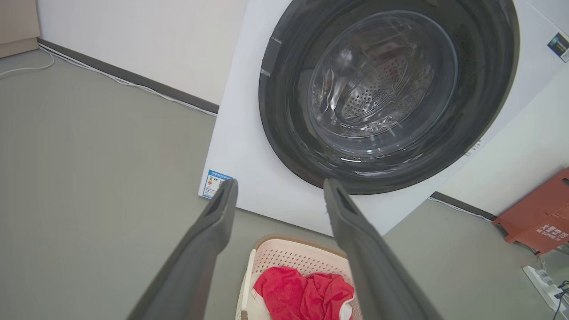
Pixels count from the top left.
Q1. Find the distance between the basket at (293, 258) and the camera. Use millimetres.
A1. about 562 mm

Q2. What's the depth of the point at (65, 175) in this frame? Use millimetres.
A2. about 586 mm

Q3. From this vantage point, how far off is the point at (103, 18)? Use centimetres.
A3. about 94.9 cm

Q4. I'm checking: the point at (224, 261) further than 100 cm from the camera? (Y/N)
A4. N

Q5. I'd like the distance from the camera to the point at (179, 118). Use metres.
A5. about 1.006 m

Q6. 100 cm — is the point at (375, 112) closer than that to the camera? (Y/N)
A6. Y

